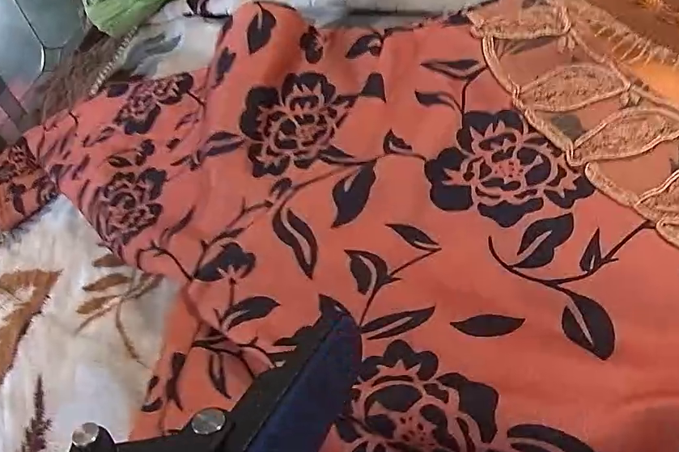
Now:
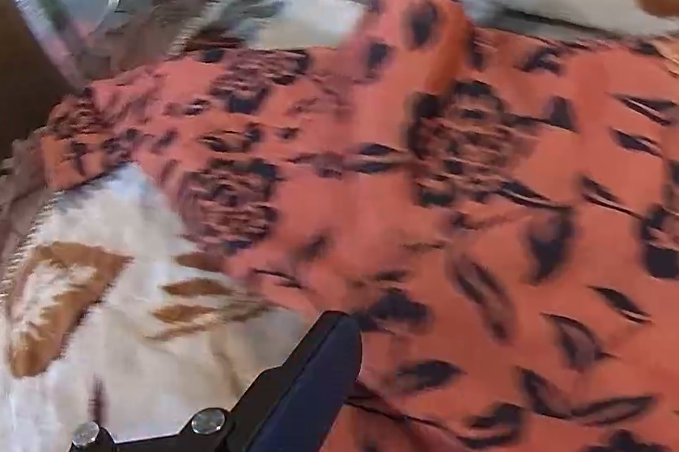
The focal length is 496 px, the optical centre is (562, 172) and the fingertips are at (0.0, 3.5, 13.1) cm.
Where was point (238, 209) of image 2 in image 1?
[134, 209]
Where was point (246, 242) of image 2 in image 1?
[136, 231]
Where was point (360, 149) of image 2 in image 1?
[209, 138]
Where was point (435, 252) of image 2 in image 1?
[265, 211]
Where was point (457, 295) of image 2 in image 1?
[279, 243]
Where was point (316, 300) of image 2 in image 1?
[181, 263]
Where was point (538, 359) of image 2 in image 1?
[336, 287]
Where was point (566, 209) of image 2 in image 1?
[371, 163]
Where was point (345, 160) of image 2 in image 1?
[202, 151]
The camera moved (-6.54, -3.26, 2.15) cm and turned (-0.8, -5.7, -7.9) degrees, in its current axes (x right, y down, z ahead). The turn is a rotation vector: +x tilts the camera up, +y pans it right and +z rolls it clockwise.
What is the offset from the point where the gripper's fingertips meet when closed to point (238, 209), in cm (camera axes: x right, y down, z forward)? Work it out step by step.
In image 1: (134, 209)
Lens distortion: too large to triangulate
Depth ≈ 20.9 cm
Right of the camera ≈ -16.2 cm
Down from the camera ≈ 1.8 cm
From the fingertips = (right, down, depth) − fingertips = (-16.2, 1.8, 20.9) − (0.0, 3.5, 13.1) = (-16.2, -1.7, 7.8) cm
If I closed now, would that point be between the fingertips? no
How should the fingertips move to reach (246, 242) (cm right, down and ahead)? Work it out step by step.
In image 1: (136, 231)
Lens distortion: too large to triangulate
Depth ≈ 19.3 cm
Right of the camera ≈ -14.5 cm
Down from the camera ≈ 3.2 cm
From the fingertips = (right, down, depth) − fingertips = (-14.5, 3.2, 19.3) − (0.0, 3.5, 13.1) = (-14.5, -0.3, 6.2) cm
If I closed now, would that point be between the fingertips? no
